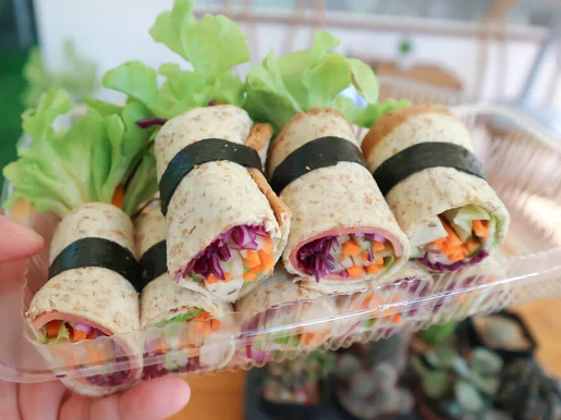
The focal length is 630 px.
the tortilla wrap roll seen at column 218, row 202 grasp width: 3.5 cm
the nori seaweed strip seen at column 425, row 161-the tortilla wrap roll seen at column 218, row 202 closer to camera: the tortilla wrap roll
